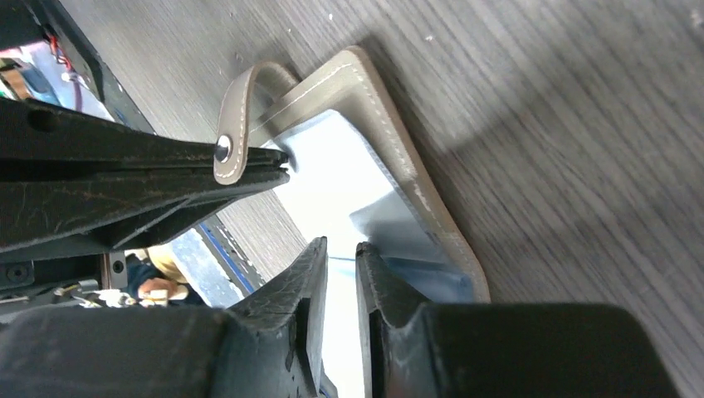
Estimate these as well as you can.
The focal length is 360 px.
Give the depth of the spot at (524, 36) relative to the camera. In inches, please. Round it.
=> Roughly 3 inches.
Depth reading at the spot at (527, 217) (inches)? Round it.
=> I'd say 4 inches.
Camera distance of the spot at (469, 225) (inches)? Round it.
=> Maybe 4 inches.
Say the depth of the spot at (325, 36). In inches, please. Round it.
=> Its depth is about 4 inches.
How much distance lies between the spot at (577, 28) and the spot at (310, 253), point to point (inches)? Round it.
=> About 4 inches.
